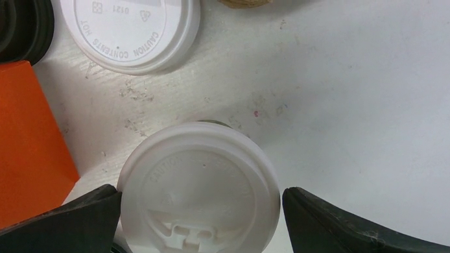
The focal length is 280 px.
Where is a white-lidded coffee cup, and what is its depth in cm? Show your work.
Pixel: (198, 201)
Edges: (121, 210), (280, 195)
Size in the image = sqrt((280 - 121)^2 + (210 - 195)^2) = 160 px
Physical size ≈ 8.0 cm
Depth = focal length * physical size / size in the image = 280 * 8.0 / 160 = 14.0 cm
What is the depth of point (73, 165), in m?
0.26
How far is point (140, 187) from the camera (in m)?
0.14
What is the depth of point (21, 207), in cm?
18.8
